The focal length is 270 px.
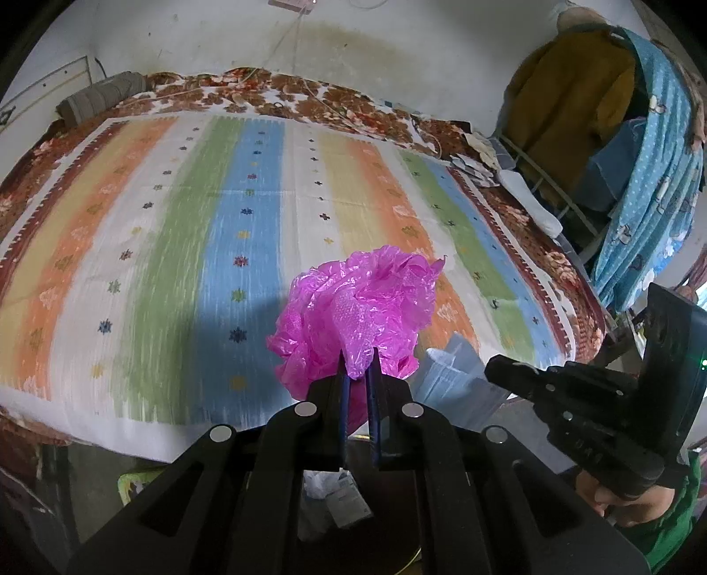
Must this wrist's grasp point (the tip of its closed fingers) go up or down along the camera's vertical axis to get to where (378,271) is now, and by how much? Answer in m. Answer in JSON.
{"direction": "up", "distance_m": 0.045}

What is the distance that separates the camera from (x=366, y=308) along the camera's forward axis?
0.116 meters

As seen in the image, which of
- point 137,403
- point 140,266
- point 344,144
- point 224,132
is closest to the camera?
point 137,403

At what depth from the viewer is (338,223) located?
49.6 cm

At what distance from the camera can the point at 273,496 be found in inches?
1.70

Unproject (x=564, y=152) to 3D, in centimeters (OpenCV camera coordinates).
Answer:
(92.4, -62.3, 82.4)

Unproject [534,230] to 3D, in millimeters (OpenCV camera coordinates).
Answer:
(678, -237, 863)

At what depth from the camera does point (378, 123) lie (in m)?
0.939

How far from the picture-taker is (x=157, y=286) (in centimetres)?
29.3

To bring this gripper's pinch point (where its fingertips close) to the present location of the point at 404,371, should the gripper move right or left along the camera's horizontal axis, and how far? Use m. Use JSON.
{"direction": "right", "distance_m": 0.024}

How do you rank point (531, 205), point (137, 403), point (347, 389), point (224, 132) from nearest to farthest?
point (347, 389) → point (137, 403) → point (224, 132) → point (531, 205)

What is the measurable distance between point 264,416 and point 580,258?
1224 mm

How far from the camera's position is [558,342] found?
0.536 m

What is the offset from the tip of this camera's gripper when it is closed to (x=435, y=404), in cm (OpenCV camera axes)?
(6.0, 5.1, 6.0)

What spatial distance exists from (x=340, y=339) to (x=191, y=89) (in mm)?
1142

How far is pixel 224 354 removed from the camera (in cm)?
28.3

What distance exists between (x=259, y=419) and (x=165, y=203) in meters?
0.397

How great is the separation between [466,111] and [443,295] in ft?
3.947

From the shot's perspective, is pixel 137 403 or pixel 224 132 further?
pixel 224 132

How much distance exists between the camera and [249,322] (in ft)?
1.048

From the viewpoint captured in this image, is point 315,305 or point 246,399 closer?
point 315,305

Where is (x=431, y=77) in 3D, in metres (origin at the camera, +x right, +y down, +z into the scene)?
(0.348, -1.008, 0.941)

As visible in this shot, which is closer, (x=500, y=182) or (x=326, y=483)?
(x=326, y=483)

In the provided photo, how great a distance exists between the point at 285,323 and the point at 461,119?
4.876 ft

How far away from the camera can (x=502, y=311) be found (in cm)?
51.9

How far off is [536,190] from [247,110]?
127.6 centimetres

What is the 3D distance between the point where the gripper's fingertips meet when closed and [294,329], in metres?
0.036
